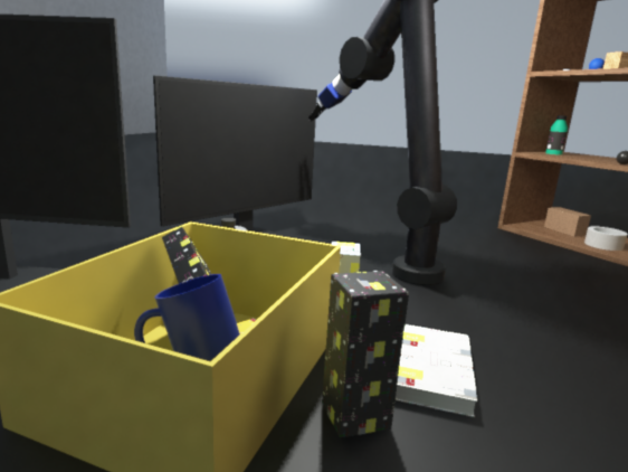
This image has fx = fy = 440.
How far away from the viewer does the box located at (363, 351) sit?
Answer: About 52.2cm.
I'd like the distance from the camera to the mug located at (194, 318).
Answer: About 48.2cm.
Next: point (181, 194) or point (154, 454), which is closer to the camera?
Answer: Point (154, 454).
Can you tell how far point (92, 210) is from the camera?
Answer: About 86.4cm.
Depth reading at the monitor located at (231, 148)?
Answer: About 118.7cm.
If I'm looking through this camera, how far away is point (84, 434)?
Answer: About 47.5cm.
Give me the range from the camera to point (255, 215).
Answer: About 162.7cm.
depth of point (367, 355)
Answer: About 52.5cm.
